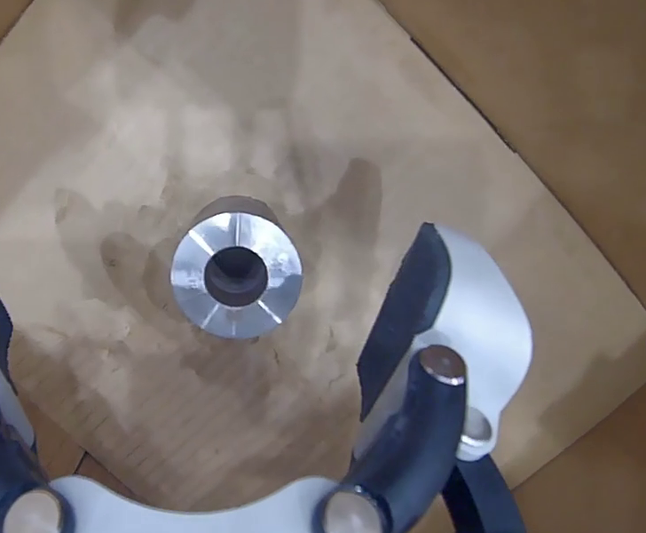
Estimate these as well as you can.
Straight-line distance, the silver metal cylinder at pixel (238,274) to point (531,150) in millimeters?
Going straight from the silver metal cylinder at pixel (238,274) to point (531,150) covers 113 mm.
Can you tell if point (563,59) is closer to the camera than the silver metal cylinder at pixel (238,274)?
yes
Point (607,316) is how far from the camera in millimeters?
The scene depth at point (607,316) is 204 mm.
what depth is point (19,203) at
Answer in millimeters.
From the lens, point (19,203) is about 153 mm away.
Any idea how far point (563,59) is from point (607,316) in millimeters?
Straight-line distance, point (563,59) to point (607,316): 128 mm.
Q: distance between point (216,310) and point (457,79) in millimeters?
Point (457,79) lies at a distance from point (216,310) of about 119 mm.
